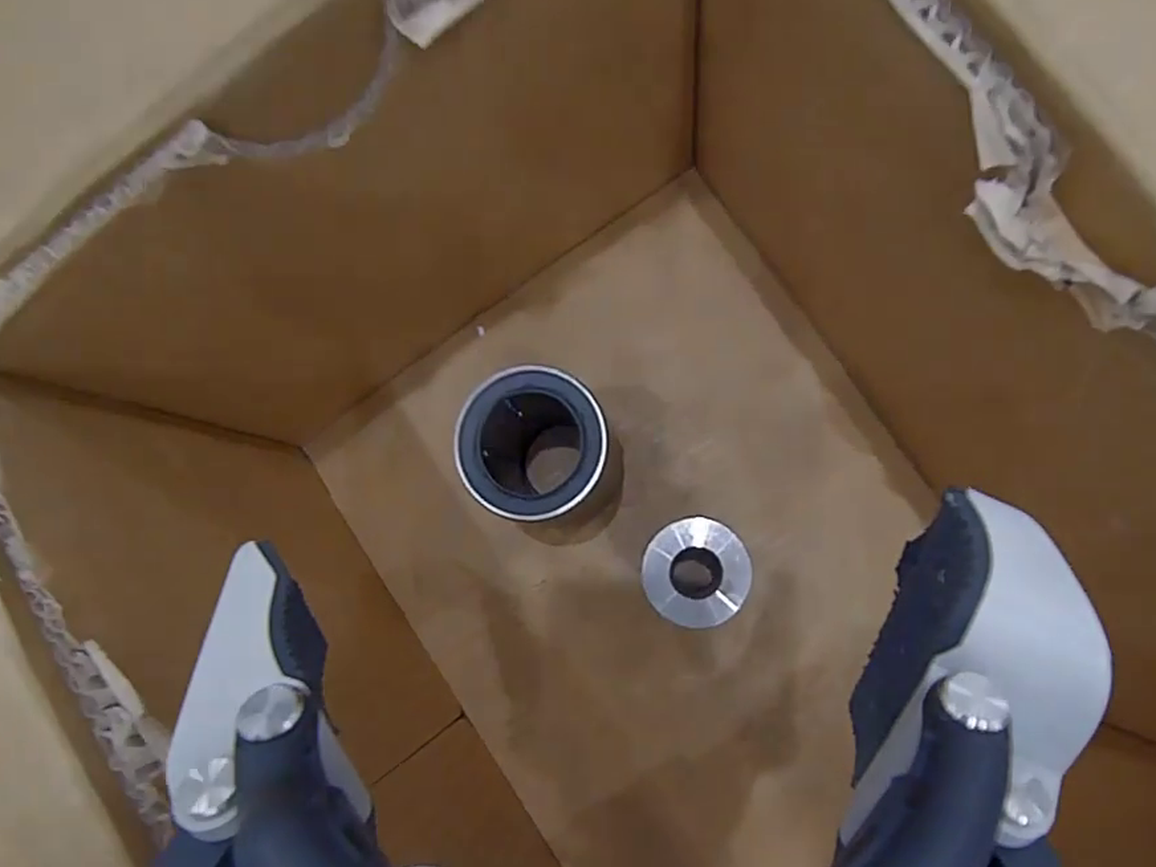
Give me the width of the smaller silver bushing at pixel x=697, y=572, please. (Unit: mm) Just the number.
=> 37
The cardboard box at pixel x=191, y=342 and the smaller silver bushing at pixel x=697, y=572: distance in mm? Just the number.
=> 176
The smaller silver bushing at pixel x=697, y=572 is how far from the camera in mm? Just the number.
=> 225
